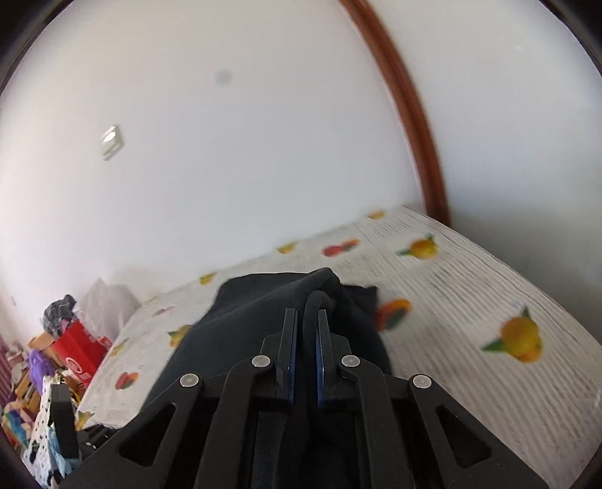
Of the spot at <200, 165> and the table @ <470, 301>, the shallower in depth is the table @ <470, 301>.
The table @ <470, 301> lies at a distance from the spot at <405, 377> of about 129 mm.
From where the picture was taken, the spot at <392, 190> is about 565 mm away.
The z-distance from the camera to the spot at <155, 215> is 547 mm.
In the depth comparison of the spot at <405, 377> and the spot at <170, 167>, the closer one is the spot at <405, 377>.
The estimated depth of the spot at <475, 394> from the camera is 139 mm.
